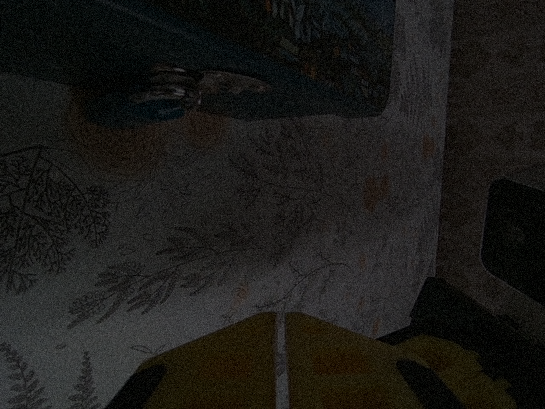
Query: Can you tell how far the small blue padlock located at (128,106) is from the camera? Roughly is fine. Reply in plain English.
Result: The camera is 10 cm from the small blue padlock located at (128,106).
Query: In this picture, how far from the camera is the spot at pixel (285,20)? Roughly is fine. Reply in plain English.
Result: Estimated at 8 cm.
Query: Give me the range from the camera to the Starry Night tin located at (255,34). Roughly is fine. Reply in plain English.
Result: 8 cm.
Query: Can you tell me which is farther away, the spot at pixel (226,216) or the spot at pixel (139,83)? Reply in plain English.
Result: Looks like the spot at pixel (226,216).
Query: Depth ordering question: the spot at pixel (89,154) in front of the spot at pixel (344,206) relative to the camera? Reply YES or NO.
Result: YES
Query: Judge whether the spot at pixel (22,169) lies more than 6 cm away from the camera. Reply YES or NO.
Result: YES
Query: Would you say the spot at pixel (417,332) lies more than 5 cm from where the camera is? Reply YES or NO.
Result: YES
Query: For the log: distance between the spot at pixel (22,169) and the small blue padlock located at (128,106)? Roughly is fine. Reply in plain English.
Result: Close to 4 cm.
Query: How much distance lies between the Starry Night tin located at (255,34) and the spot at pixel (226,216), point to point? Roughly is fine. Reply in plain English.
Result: About 11 cm apart.
